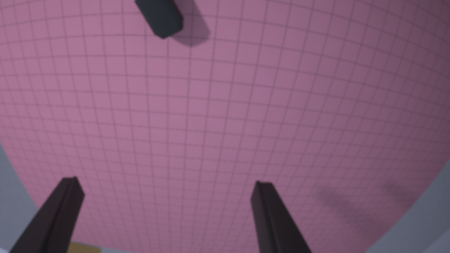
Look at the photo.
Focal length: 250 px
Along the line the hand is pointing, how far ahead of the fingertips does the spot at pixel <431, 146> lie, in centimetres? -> 9.2 centimetres.
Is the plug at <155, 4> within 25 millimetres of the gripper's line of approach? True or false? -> False.
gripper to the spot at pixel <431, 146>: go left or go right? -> Right.
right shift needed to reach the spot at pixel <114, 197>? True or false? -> False.
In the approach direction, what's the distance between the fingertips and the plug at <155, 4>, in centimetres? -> 9.8 centimetres.
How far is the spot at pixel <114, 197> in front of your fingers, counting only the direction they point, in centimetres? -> 12.0 centimetres.
